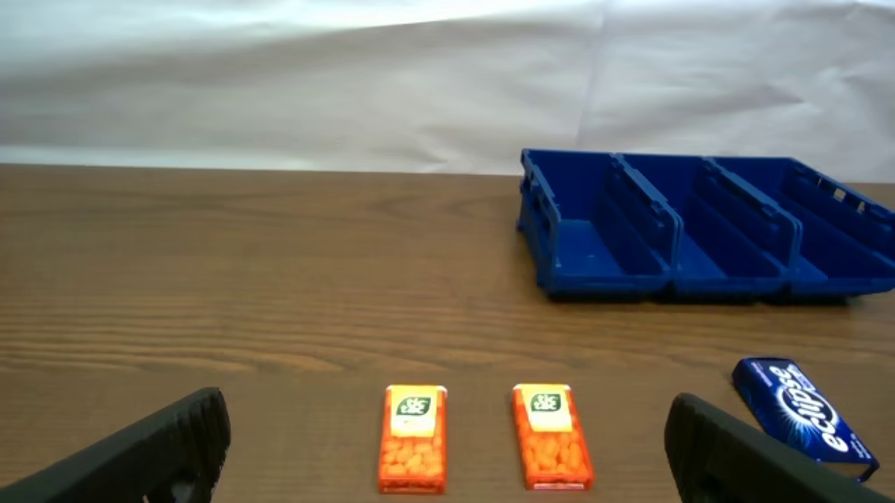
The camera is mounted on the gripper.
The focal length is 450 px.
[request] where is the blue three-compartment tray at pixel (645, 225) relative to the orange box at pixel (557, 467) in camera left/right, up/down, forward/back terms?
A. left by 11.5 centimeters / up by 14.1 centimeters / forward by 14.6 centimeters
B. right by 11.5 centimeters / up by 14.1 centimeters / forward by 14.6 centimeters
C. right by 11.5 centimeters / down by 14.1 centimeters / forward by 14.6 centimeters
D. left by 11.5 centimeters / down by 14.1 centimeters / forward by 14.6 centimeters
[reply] B
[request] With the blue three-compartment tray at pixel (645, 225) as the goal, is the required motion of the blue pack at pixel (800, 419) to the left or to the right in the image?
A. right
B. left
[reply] B
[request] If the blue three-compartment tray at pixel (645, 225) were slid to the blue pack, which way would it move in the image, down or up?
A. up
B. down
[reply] B
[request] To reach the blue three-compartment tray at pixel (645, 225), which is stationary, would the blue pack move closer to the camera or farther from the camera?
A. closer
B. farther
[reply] B
